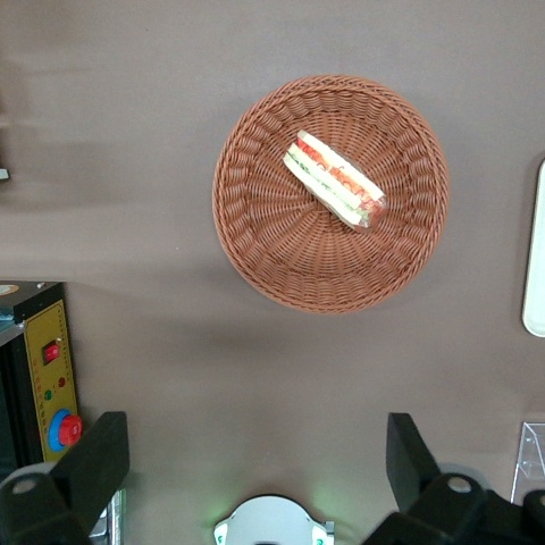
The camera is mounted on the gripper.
The distance from the fingertips to the sandwich is 37.8cm.
